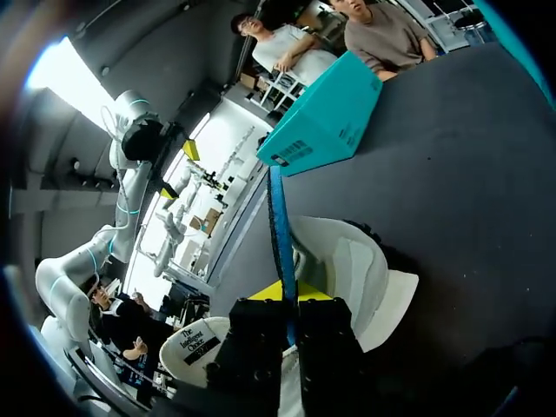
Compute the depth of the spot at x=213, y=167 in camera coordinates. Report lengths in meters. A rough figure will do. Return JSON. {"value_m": 4.3}
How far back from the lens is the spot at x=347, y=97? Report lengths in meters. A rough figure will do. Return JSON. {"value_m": 0.3}
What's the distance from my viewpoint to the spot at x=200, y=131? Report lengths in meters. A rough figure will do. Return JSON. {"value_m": 4.1}
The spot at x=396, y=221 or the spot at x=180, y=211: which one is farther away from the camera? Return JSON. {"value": "spot at x=180, y=211"}
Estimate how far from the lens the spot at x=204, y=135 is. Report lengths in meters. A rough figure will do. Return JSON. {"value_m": 4.2}
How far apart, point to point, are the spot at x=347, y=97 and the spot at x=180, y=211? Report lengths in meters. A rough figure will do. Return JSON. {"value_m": 2.3}
